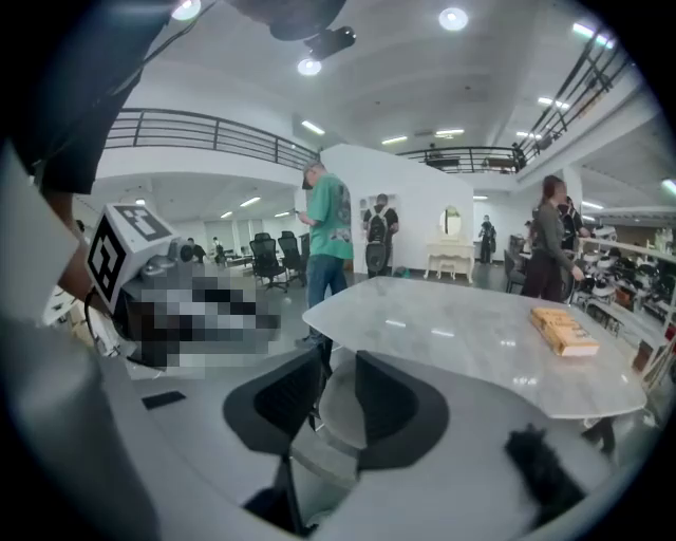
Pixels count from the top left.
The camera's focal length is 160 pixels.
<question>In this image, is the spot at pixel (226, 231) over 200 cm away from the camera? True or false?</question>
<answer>True.</answer>
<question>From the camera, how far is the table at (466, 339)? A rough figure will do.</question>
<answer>Estimated at 36 cm.</answer>
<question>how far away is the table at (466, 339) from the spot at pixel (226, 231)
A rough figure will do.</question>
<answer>Just about 709 cm.</answer>
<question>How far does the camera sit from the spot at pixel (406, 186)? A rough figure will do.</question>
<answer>It's roughly 304 cm from the lens.</answer>
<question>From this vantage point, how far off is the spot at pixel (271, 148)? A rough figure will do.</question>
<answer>Somewhere near 310 cm.</answer>
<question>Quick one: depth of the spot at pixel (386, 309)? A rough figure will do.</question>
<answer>Approximately 59 cm.</answer>
